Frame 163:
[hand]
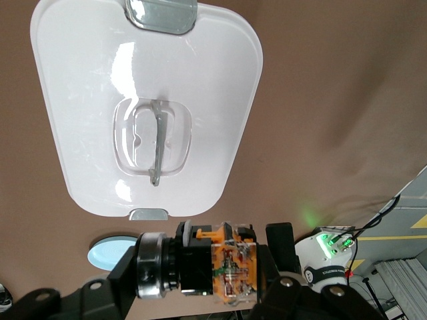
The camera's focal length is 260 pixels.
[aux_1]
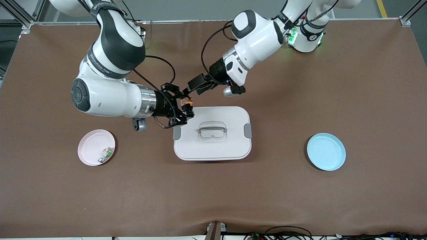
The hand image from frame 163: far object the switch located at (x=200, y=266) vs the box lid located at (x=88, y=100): box lid
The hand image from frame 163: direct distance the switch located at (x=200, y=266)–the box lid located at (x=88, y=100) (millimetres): 235
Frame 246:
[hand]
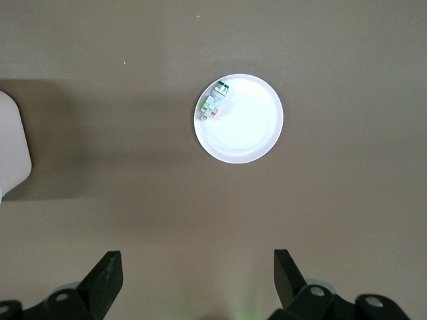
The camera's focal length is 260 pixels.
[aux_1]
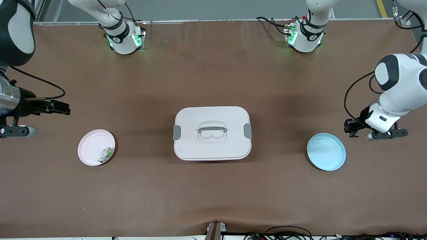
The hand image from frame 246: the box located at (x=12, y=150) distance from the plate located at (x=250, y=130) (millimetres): 460
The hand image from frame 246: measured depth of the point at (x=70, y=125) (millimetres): 532
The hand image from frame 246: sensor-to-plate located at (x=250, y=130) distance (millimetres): 551
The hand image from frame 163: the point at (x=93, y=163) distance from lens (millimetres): 345
